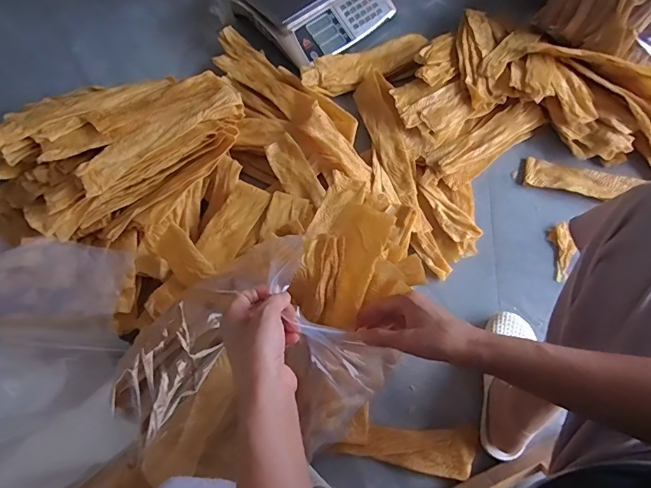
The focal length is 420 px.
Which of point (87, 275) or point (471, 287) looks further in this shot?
point (471, 287)

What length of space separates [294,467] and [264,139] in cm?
73.4

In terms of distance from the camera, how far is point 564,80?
90.1 cm

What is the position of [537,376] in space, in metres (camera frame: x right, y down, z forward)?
(0.187, 0.117, 0.367)

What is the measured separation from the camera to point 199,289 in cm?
58.0

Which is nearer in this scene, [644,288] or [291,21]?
[644,288]

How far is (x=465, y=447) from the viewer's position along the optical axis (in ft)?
2.267

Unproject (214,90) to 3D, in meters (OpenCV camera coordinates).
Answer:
(-0.224, -0.310, 0.865)

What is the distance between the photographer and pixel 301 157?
89.9 cm

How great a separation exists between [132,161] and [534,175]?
0.794m

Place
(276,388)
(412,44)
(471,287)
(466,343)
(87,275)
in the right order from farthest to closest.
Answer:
(412,44), (471,287), (87,275), (466,343), (276,388)

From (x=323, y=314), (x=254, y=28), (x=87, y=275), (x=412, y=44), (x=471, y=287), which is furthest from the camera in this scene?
(x=254, y=28)

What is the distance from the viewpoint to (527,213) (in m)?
0.864

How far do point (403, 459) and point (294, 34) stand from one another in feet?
3.137

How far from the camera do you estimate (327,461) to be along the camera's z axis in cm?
70.4

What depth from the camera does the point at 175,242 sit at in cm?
71.5

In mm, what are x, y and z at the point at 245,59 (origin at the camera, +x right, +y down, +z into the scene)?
(-200, -461, 1067)

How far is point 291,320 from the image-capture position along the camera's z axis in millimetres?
407

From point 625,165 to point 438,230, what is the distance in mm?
421

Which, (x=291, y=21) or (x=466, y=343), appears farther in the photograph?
(x=291, y=21)

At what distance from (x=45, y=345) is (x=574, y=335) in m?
0.797

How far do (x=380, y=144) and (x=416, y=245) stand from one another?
24.5 cm

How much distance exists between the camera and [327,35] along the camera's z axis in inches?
41.70
